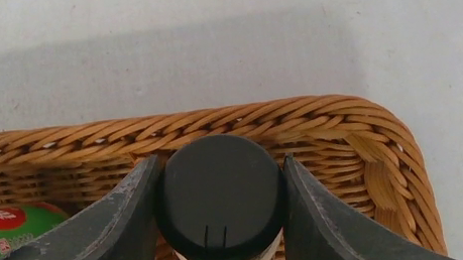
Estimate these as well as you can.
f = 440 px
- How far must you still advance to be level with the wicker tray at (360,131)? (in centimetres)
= 3.2
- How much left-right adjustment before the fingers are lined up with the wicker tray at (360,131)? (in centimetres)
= 5.9 to the right
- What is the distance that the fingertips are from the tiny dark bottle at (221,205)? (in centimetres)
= 3.5
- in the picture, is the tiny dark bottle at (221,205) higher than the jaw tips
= no
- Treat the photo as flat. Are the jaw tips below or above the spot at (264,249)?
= above
